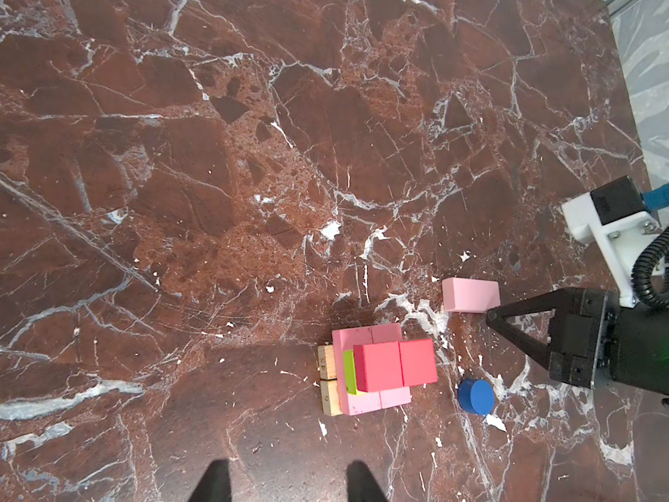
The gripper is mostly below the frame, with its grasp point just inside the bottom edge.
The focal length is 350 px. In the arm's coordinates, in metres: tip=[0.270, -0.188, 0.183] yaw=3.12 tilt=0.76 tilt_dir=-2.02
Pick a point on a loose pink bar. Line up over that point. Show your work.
Loose pink bar: at (471, 296)
Spot straight below the gripper: (200, 412)
Error right in the picture ≈ 0.254 m
Error up in the picture ≈ 0.091 m
Picture right, in the arm's axes = (cos(yaw), sin(yaw)) = (cos(3.12), sin(3.12)) = (-1.000, 0.022)
Picture up, in the arm's axes = (-sin(yaw), cos(yaw)) = (-0.022, -1.000)
Move = error right × picture right + error up × picture up = 0.254 × (-1.000, 0.022) + 0.091 × (-0.022, -1.000) = (-0.256, -0.085) m
New position = tip + move = (0.270, -0.188) + (-0.256, -0.085) = (0.014, -0.273) m
Length of the move = √((-0.256)² + (-0.085)²) = 0.270 m
Lined up before moving (within 0.02 m)? 0.270 ≥ 0.02, so no
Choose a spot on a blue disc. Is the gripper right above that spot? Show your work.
Blue disc: at (476, 398)
Spot straight below the gripper: (200, 412)
Error right in the picture ≈ 0.248 m
Error up in the picture ≈ 0.001 m
Picture right, in the arm's axes = (cos(yaw), sin(yaw)) = (cos(3.12), sin(3.12)) = (-1.000, 0.022)
Picture up, in the arm's axes = (-sin(yaw), cos(yaw)) = (-0.022, -1.000)
Move = error right × picture right + error up × picture up = 0.248 × (-1.000, 0.022) + 0.001 × (-0.022, -1.000) = (-0.248, 0.004) m
New position = tip + move = (0.270, -0.188) + (-0.248, 0.004) = (0.022, -0.184) m
Length of the move = √((-0.248)² + 0.004²) = 0.248 m
Lined up (within 0.02 m)? 0.248 ≥ 0.02, so no
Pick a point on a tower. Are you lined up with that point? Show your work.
Tower: at (377, 371)
Spot straight below the gripper: (200, 412)
Error right in the picture ≈ 0.109 m
Error up in the picture ≈ 0.025 m
Picture right, in the arm's axes = (cos(yaw), sin(yaw)) = (cos(3.12), sin(3.12)) = (-1.000, 0.022)
Picture up, in the arm's axes = (-sin(yaw), cos(yaw)) = (-0.022, -1.000)
Move = error right × picture right + error up × picture up = 0.109 × (-1.000, 0.022) + 0.025 × (-0.022, -1.000) = (-0.110, -0.023) m
New position = tip + move = (0.270, -0.188) + (-0.110, -0.023) = (0.160, -0.211) m
Length of the move = √((-0.110)² + (-0.023)²) = 0.112 m
Lined up (within 0.02 m)? 0.112 ≥ 0.02, so no
